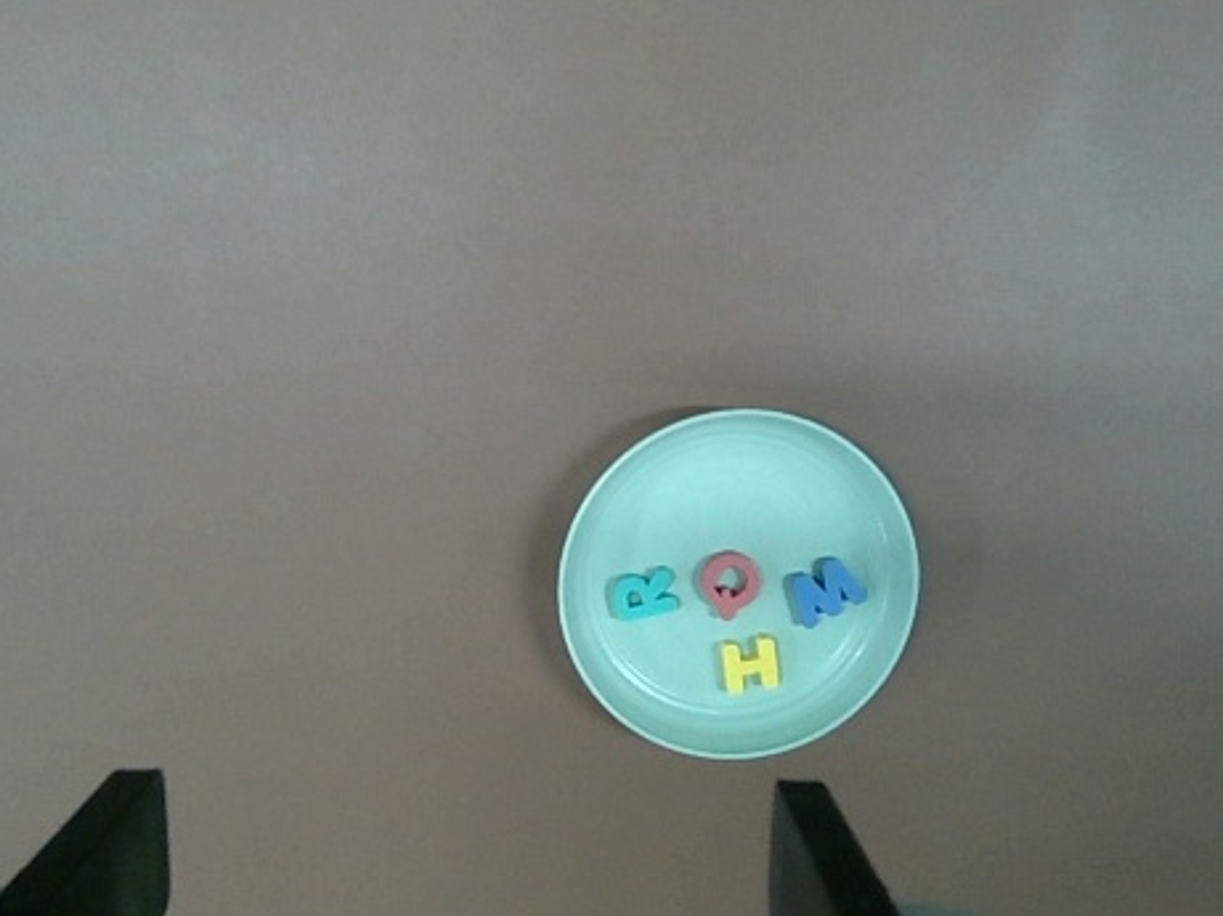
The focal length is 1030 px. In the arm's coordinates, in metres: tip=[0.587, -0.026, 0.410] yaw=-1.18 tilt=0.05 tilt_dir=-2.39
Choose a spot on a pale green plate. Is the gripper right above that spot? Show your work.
Pale green plate: pixel (741, 479)
Where the gripper would land: (506, 456)
Gap right in the image ≈ 0.131 m
Gap up in the image ≈ -0.015 m
Image right, in the arm's axes = (cos(yaw), sin(yaw)) = (cos(-1.18), sin(-1.18)) = (0.381, -0.925)
Image up, in the arm's axes = (-sin(yaw), cos(yaw)) = (0.925, 0.381)
Move = gap right * image right + gap up * image up = 0.131 * (0.381, -0.925) + (-0.015) * (0.925, 0.381) = (0.036, -0.127) m
Goal = tip + move = (0.587, -0.026) + (0.036, -0.127) = (0.623, -0.153) m
Length of the move = sqrt(0.036^2 + (-0.127)^2) = 0.132 m
Lined up (within 0.02 m)? 0.132 >= 0.02, so no
